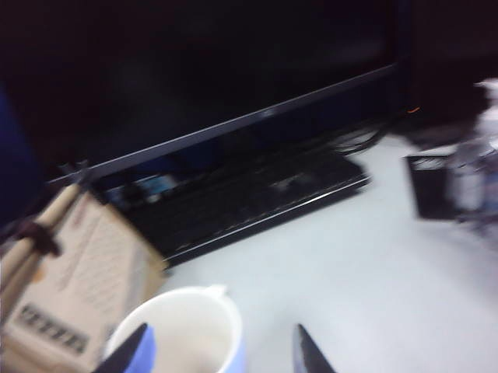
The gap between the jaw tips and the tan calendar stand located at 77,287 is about 0.259 m.
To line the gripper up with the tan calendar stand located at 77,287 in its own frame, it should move 0.145 m left and 0.144 m down.
